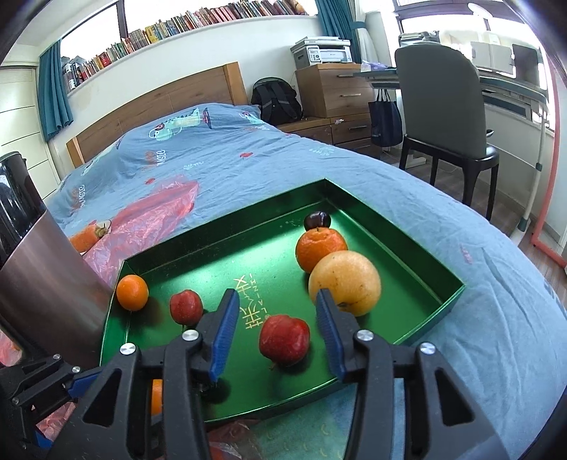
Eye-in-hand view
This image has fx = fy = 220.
Operator: Guess how far point [385, 110] is from the lens.
Robot: Roughly 116.3 cm from the viewpoint.
Operator: From where the camera sits, does point [427, 282] lie nearer than point [114, 296]?
Robot: Yep
Operator: whether point [280, 200] is farther from the viewer than point [233, 318]
Robot: Yep
Operator: How far is point [186, 357] from where the picture was taken?
Robot: I'd estimate 6.4 cm.
Operator: Need depth of point [454, 261] from the camera.
Robot: Around 15.0 cm.
Operator: Estimate, in the real 3D scene, the distance from point [233, 318] to point [454, 261].
Robot: Around 19.2 cm, point to point.
